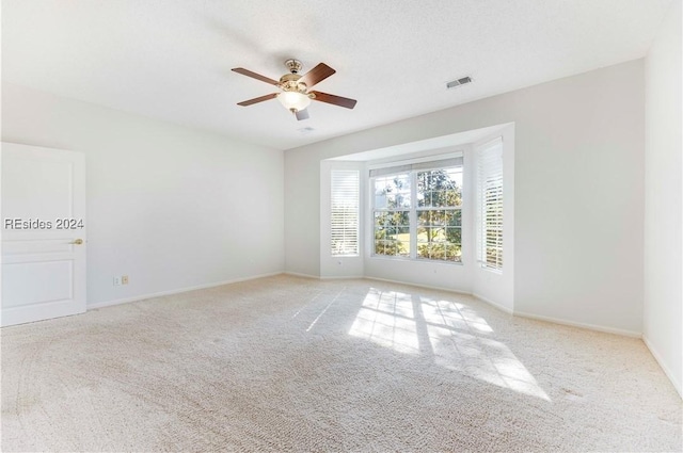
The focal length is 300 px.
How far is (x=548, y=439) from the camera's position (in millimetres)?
1629

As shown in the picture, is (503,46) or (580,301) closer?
(503,46)

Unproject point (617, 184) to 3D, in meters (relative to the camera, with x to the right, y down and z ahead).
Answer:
(2.86, -0.43, 3.08)

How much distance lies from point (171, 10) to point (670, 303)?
4445 millimetres

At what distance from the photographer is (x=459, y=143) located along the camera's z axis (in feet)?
15.4

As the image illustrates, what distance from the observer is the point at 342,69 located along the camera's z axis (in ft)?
10.3

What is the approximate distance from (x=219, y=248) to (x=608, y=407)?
17.7 feet

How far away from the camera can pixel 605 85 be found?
314 centimetres

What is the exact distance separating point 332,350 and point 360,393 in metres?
0.73

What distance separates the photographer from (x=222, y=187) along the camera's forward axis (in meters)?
5.54

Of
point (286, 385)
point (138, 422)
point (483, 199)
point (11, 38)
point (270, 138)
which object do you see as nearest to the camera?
point (138, 422)

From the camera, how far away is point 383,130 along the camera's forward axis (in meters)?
5.07

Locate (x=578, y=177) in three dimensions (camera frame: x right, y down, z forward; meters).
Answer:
(2.62, -0.54, 3.28)

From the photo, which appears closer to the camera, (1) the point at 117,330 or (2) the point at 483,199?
(1) the point at 117,330

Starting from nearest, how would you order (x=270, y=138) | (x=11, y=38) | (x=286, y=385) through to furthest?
(x=286, y=385), (x=11, y=38), (x=270, y=138)

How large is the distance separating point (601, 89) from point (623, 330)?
2.54 m

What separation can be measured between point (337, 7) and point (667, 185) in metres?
2.95

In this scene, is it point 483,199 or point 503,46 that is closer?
point 503,46

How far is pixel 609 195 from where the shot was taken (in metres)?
3.12

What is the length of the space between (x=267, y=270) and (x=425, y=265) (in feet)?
10.7

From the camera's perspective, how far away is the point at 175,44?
2680mm

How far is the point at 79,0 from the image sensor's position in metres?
2.18

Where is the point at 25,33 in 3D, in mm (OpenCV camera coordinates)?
(-2692, -1643, 2531)
